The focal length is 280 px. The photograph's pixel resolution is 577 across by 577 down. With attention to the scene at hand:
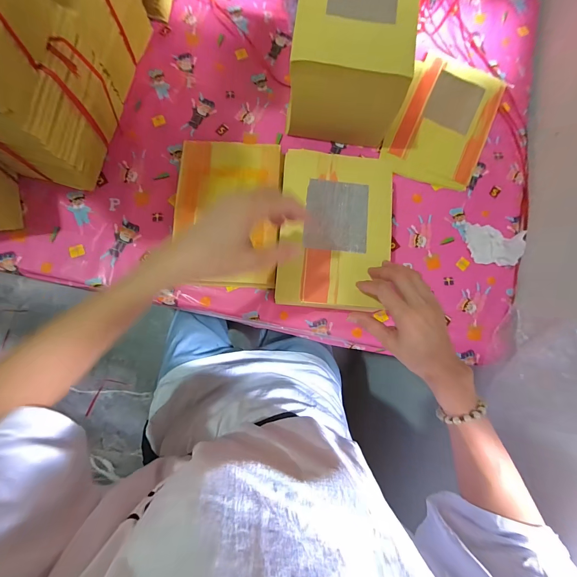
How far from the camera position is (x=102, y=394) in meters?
1.10

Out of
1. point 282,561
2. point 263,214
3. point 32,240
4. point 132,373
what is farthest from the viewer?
point 132,373

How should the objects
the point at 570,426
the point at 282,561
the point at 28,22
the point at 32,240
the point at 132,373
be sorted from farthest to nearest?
the point at 132,373 > the point at 32,240 > the point at 570,426 > the point at 28,22 > the point at 282,561

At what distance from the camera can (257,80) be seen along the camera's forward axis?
509mm

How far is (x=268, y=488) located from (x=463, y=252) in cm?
46.5

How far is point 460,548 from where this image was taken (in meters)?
0.27

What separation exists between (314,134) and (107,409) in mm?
1216

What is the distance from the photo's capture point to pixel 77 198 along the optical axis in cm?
45.3

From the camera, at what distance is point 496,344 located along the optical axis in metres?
0.45

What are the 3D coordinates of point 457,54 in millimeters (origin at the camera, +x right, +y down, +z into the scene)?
(327, -454, 546)

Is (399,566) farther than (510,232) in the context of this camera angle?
No

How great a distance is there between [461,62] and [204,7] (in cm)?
49.5

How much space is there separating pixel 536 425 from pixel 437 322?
231 millimetres

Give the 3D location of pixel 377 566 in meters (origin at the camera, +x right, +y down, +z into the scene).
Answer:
(0.060, 0.186, 0.189)

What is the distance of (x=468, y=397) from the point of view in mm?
311

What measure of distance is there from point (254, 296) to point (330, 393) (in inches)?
10.90

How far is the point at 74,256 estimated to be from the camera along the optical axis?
17.47 inches

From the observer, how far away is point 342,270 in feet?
1.31

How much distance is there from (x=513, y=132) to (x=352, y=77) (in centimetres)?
35.6

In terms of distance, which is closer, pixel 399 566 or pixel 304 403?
pixel 399 566

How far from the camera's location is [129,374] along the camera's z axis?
3.737 ft

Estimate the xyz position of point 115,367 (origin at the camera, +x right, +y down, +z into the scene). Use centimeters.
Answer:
(-68.5, 31.4, 111.7)

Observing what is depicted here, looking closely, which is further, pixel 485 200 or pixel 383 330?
pixel 485 200
